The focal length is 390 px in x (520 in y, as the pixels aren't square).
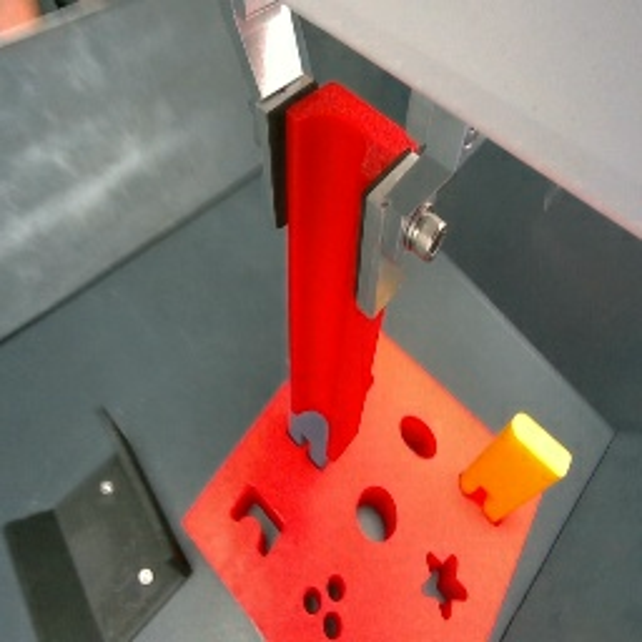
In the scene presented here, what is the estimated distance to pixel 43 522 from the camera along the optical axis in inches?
13.76

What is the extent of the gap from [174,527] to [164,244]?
0.883ft

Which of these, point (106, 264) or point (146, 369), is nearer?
point (146, 369)

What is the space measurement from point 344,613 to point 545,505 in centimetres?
23.4

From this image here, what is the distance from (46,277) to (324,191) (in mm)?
438

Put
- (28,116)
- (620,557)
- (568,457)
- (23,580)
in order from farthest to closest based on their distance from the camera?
(28,116)
(620,557)
(23,580)
(568,457)

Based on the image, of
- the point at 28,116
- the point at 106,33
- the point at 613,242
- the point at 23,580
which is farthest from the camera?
the point at 106,33

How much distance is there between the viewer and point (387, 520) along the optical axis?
0.36 meters

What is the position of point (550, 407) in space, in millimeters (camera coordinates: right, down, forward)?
(268, 74, 440)

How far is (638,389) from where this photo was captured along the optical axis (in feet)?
1.31

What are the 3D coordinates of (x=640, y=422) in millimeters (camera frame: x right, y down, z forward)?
(343, 80, 407)

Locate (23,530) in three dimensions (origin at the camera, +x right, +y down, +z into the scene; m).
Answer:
(-0.250, 0.136, 0.335)

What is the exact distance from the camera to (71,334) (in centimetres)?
44.7

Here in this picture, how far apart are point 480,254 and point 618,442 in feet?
0.70

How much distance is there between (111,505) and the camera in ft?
1.20

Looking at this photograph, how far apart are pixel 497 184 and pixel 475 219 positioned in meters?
0.04

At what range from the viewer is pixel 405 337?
0.47 meters

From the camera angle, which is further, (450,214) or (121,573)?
(450,214)

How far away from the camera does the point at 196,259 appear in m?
0.50

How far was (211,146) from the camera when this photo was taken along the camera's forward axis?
532mm

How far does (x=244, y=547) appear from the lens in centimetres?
31.9

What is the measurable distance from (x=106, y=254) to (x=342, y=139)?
436mm

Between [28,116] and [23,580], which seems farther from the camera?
[28,116]
